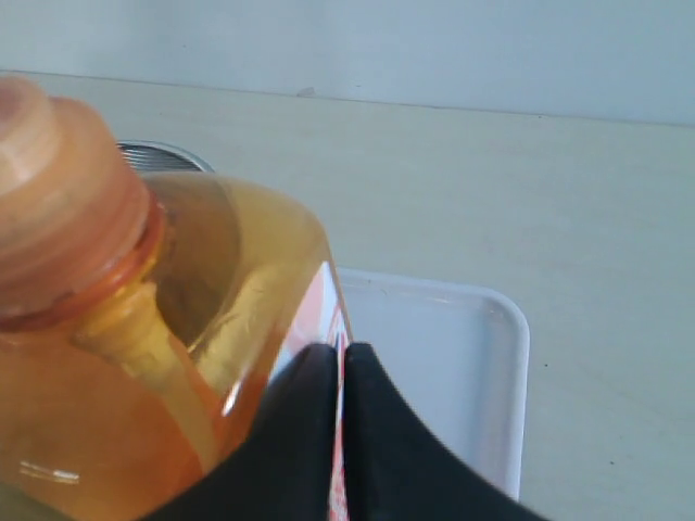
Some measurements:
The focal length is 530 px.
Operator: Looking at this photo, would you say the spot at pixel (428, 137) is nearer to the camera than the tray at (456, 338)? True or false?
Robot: False.
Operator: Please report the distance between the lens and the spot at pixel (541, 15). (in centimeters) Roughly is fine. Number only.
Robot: 41
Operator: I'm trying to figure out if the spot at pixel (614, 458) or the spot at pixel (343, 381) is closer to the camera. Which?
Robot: spot at pixel (343, 381)
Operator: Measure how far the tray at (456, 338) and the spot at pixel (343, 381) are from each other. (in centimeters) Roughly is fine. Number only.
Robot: 24
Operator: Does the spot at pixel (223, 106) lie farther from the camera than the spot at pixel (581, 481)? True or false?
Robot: True.
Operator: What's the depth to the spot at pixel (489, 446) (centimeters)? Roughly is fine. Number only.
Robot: 28
